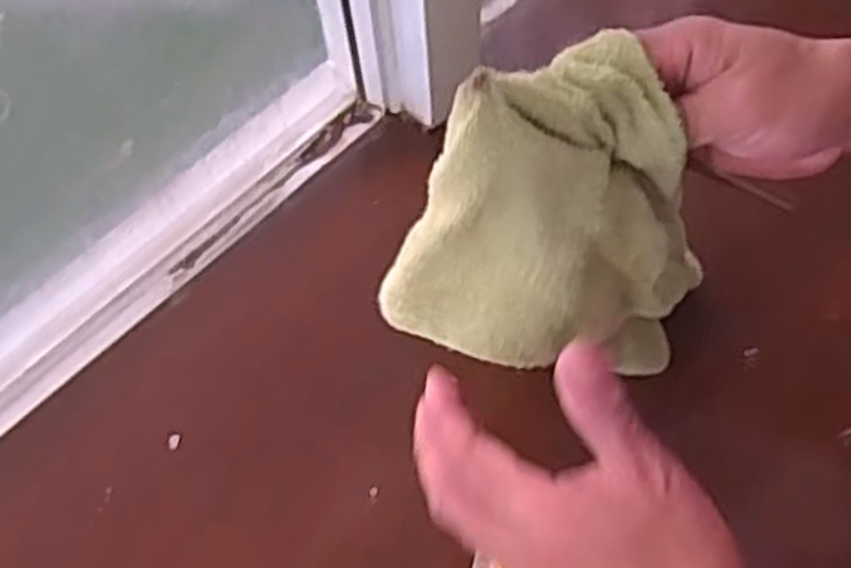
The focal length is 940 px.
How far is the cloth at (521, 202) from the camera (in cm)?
36.0
